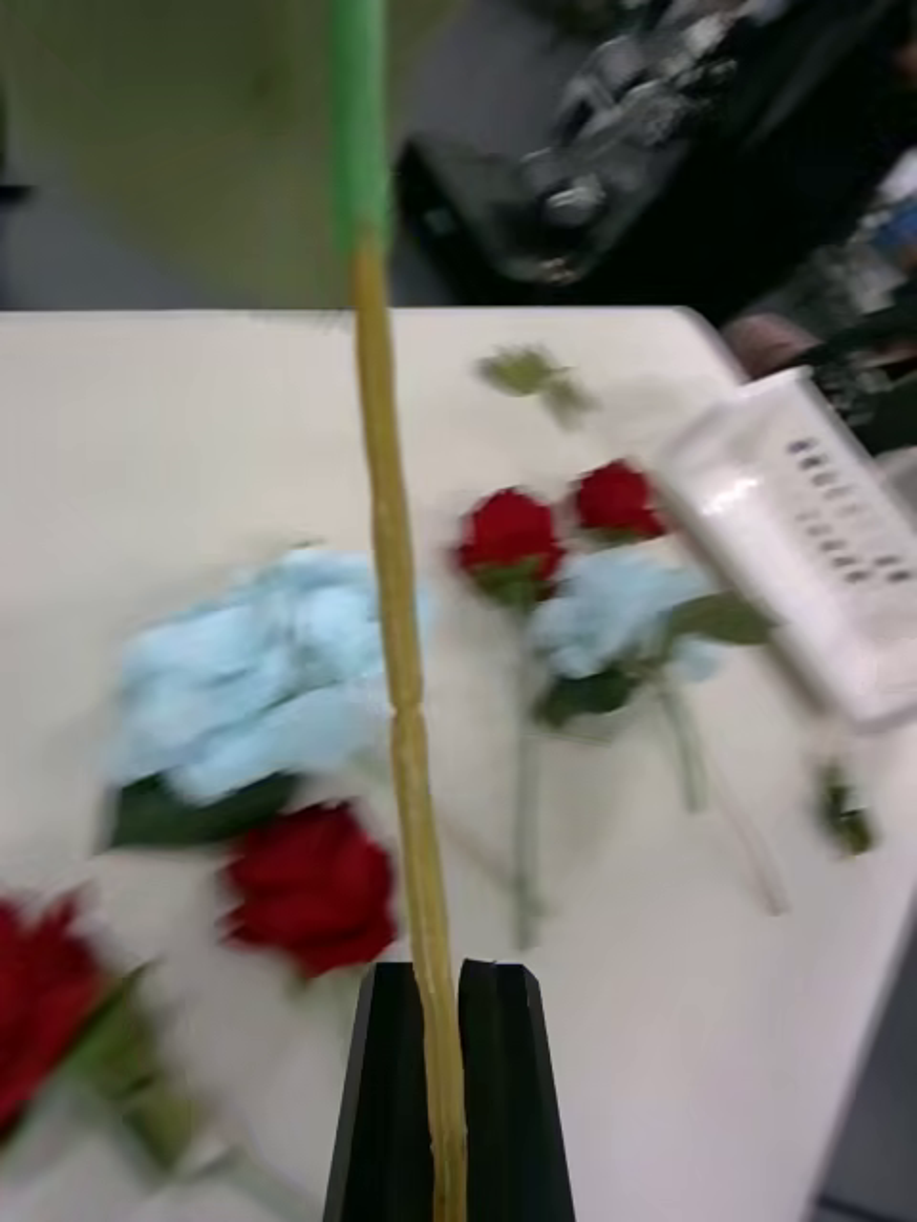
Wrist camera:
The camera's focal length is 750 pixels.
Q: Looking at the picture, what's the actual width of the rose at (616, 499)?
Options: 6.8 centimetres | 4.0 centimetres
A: 6.8 centimetres
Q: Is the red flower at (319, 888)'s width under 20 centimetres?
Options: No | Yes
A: Yes
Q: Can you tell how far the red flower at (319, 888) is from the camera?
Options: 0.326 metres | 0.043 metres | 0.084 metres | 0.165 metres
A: 0.326 metres
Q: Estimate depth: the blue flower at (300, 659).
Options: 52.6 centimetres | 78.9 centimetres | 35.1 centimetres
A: 35.1 centimetres
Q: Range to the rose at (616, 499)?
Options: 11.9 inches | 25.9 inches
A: 25.9 inches
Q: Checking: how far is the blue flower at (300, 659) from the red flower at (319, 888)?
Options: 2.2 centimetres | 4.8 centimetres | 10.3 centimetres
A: 10.3 centimetres
